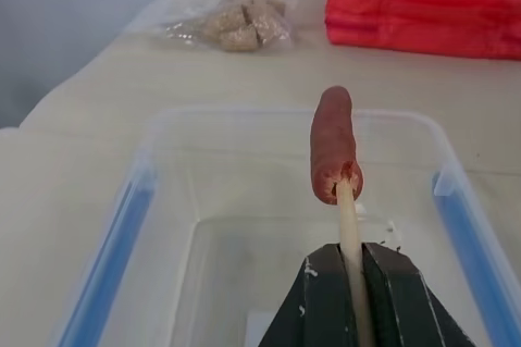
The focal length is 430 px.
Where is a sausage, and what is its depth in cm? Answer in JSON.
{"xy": [334, 144], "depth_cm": 12.9}
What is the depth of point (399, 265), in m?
0.078
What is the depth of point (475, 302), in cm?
20.6
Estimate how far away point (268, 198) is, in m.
0.243
